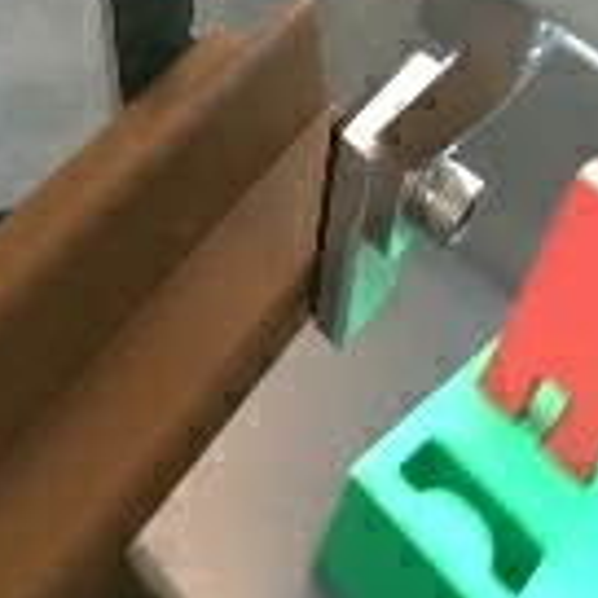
Does the gap between the lens and the spot at pixel 481,226 exceed 49 inches?
No
Which one is less deep in the scene, the spot at pixel 24,32 or the spot at pixel 560,477? Answer in a sentence.
The nearer one is the spot at pixel 560,477.
Estimate how far from the lens the spot at pixel 6,296 is. In inches, please. A rough figure will do. Answer in a sentence.
It's 4 inches away.
Which is further off, the spot at pixel 455,490 or the spot at pixel 349,6? Answer in a sentence.
That's the spot at pixel 349,6.
What distance is the spot at pixel 226,450 from the camera at (inches)? A rough figure will do. Tell me briefly.
Close to 14 inches.
Estimate the real-world distance between the spot at pixel 560,477 and the spot at pixel 455,490. In inches, please. A rough figure will do. Tell me briefly.
Estimated: 2 inches.
